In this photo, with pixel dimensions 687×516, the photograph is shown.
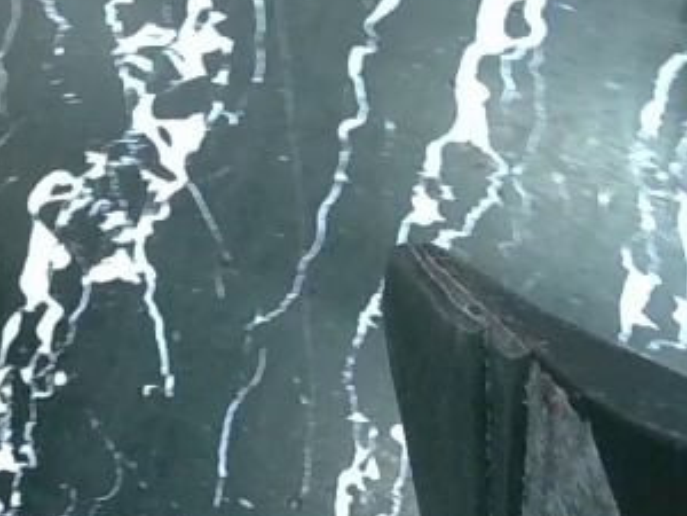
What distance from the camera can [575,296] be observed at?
0.278m

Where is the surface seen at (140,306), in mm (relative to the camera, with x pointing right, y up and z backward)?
(-70, -17, -310)

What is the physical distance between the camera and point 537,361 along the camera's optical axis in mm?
96

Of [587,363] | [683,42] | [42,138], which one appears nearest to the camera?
[587,363]

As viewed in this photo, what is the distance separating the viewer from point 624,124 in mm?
274

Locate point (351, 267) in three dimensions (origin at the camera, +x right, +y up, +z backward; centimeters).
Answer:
(0.2, -0.2, -29.3)

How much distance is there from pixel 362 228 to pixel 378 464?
0.239ft

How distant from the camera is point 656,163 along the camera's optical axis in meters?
0.273

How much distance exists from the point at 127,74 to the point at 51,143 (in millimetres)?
39

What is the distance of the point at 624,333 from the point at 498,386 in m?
0.185

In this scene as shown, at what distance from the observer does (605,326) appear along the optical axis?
276 mm

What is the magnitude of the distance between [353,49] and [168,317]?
0.360ft

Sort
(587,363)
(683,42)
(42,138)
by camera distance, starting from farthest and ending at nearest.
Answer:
(42,138)
(683,42)
(587,363)

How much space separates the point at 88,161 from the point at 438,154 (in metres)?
0.124

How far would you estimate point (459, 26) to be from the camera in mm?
285

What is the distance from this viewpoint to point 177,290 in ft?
1.007

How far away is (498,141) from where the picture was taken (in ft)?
0.928

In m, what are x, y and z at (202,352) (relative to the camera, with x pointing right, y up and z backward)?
(-0.048, -0.031, -0.305)

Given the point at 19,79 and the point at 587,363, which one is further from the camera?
the point at 19,79

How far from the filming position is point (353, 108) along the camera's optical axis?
293 millimetres

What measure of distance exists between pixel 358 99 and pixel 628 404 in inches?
8.66

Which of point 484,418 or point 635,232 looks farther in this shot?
point 635,232

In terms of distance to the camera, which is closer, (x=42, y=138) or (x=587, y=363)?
(x=587, y=363)
